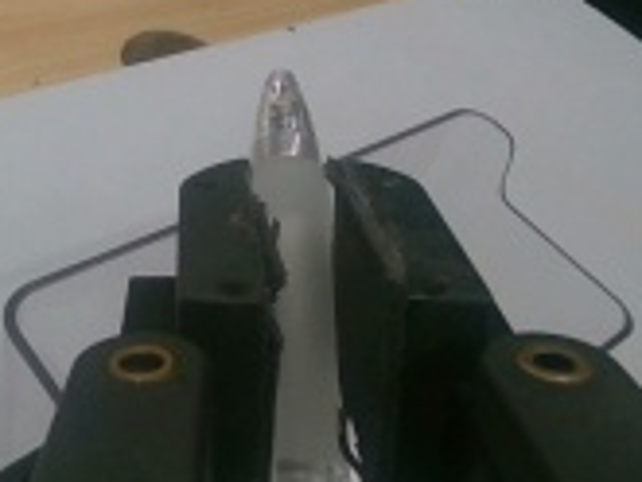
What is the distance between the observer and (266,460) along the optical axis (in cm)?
8.3

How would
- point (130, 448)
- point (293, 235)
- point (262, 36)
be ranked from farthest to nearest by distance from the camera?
point (262, 36)
point (293, 235)
point (130, 448)

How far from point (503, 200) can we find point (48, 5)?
226 millimetres

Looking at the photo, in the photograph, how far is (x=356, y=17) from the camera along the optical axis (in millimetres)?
422

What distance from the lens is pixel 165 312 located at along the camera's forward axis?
89mm

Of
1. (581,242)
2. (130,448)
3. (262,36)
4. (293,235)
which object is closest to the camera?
(130,448)

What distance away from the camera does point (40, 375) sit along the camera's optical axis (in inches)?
9.27

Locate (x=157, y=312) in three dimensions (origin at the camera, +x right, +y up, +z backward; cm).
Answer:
(-1.8, -0.8, -8.9)

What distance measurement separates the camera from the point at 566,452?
0.213 ft

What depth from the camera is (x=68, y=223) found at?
0.28 metres

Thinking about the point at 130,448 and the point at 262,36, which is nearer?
the point at 130,448

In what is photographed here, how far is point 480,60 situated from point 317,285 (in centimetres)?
35.6

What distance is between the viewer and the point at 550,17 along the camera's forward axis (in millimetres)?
484

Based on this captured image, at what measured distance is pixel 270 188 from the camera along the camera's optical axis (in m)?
0.10

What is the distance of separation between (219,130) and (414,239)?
9.92 inches

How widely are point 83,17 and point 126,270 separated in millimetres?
173

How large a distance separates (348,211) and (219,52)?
289 millimetres

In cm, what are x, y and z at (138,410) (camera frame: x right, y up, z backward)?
(-1.5, -1.4, -6.7)

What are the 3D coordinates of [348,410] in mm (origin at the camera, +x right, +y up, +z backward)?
(2, -18, -90)

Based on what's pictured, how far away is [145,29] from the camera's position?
397 millimetres

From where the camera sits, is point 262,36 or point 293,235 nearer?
point 293,235
